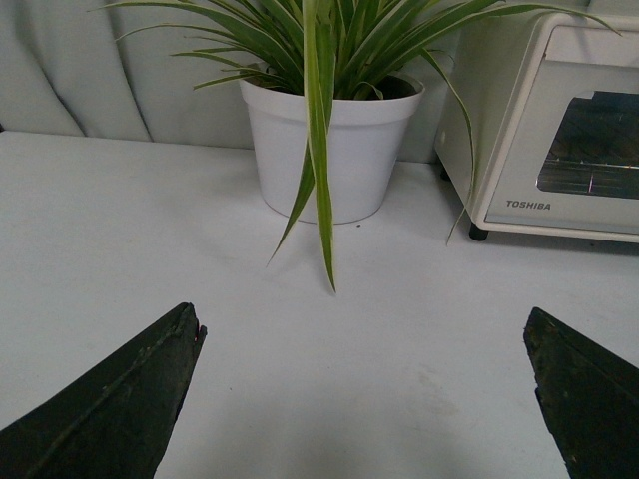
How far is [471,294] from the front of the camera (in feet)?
1.086

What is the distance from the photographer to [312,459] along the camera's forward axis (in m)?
0.208

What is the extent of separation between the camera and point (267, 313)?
29.7 centimetres

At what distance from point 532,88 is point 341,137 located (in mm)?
149

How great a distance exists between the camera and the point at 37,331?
0.271 metres

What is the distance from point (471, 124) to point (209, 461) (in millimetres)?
356

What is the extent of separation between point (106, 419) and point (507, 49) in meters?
0.365

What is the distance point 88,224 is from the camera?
38.8 cm

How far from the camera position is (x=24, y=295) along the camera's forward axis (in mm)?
299

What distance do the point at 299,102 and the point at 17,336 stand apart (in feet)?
0.863

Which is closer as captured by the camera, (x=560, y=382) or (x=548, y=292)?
(x=560, y=382)

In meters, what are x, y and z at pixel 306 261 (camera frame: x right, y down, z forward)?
(-0.012, 0.015, 0.355)

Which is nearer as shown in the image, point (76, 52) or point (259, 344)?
point (259, 344)

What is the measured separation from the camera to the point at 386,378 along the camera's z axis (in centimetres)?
25.5

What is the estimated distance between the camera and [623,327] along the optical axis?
0.309 meters

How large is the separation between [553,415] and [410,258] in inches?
11.29

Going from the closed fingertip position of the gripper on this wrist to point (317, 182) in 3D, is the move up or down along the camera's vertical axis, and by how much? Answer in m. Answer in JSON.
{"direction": "up", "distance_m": 0.060}

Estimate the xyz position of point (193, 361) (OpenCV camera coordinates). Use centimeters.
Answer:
(-3.1, 2.8, 9.6)

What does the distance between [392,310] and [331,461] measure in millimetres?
129

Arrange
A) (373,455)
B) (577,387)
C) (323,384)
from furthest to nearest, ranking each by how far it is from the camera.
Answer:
(323,384), (373,455), (577,387)

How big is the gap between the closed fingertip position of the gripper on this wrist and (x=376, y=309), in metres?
0.213

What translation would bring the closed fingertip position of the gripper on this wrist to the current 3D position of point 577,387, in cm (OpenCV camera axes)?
(4.2, 1.0, -2.2)

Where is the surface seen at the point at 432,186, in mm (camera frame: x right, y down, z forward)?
(143, -75, 502)

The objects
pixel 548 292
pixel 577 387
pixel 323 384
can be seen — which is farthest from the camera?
pixel 548 292

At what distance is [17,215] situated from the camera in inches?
15.56

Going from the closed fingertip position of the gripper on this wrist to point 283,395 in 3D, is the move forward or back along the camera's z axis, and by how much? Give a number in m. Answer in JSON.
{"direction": "forward", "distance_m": 0.138}
